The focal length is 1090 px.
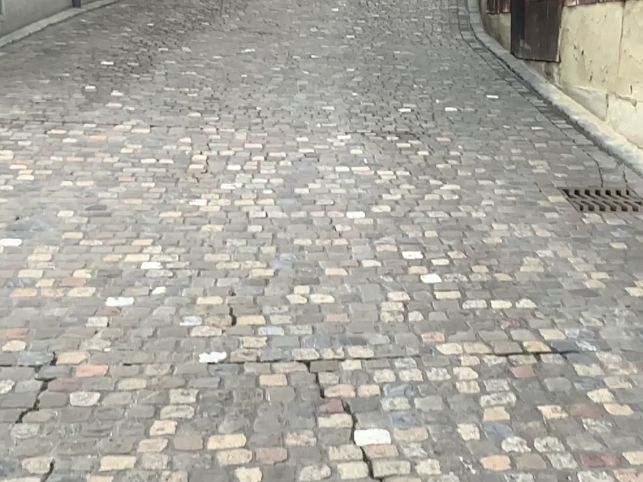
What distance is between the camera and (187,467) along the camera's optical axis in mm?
2862

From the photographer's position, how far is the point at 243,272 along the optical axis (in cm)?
438

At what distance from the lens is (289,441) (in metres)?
3.01

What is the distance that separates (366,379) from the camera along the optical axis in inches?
134

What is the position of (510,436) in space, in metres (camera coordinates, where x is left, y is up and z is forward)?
(-0.53, -0.55, 3.03)

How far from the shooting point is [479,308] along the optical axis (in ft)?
13.2

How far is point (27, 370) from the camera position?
3.43 m

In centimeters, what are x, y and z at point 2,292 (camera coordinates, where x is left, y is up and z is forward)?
(118, -19, 411)

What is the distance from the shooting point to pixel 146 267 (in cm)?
442

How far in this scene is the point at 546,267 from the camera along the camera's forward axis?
4466 mm

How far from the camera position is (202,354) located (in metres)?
3.59

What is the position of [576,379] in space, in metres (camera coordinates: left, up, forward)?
(-0.80, -0.44, 3.40)
